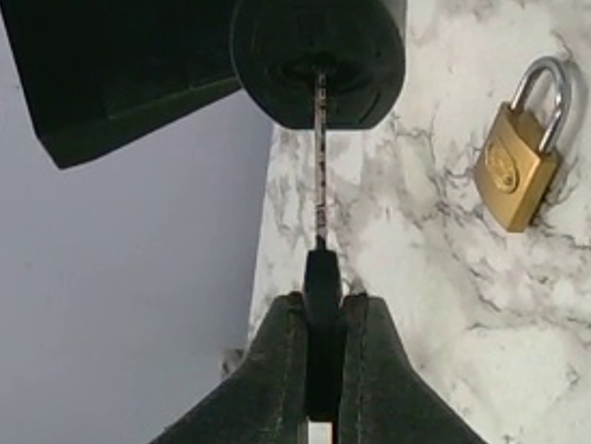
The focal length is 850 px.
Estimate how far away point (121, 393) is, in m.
0.726
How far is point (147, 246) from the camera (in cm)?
70.6
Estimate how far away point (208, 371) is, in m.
0.749
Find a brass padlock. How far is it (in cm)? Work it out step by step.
Pixel: (514, 169)
Endpoints: (495, 216), (560, 63)
Size in pixels = √((560 − 495)² + (216 − 63)²) = 166 px
Physical size ≈ 5.8 cm
Distance = focal length × physical size ÷ size in pixels = 850 × 5.8 ÷ 166 = 29.7 cm
